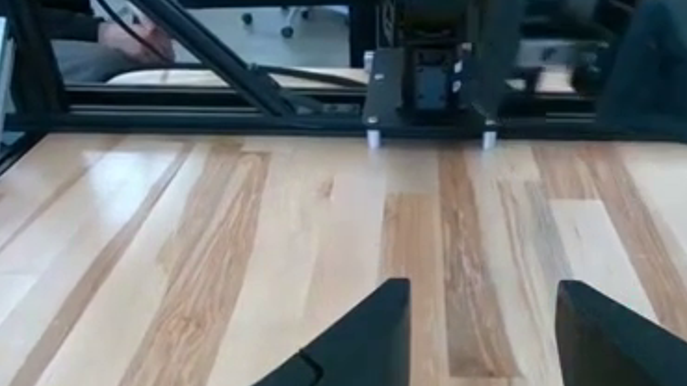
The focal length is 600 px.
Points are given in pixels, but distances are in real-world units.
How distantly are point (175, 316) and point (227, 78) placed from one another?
0.254 meters

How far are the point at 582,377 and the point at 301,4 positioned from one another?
916 millimetres

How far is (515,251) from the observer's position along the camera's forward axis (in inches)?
16.38

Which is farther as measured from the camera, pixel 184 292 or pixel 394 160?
pixel 394 160

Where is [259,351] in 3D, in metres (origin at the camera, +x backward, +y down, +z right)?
(-0.352, 0.091, -0.047)

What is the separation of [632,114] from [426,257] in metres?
0.214

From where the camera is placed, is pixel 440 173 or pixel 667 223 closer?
pixel 667 223

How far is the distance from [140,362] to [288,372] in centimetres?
30.8

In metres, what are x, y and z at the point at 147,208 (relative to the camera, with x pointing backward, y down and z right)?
(-0.486, 0.012, -0.148)

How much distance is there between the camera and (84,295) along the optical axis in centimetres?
40.3

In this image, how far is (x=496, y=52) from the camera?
206mm

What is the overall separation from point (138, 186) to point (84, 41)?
70.5cm

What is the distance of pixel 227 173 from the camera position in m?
0.526

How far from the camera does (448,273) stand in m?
0.401

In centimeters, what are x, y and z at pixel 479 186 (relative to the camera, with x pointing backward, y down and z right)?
(-49.1, -0.5, 11.4)

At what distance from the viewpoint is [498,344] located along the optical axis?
0.342 m

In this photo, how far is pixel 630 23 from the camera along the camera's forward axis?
0.684ft

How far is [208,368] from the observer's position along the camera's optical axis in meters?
0.344

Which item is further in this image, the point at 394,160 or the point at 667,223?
the point at 394,160

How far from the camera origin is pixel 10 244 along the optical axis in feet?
1.492

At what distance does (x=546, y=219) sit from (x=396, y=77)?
249 millimetres

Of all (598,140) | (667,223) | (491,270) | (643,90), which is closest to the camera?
(643,90)

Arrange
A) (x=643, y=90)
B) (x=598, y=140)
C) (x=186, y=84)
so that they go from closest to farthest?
(x=643, y=90) < (x=598, y=140) < (x=186, y=84)
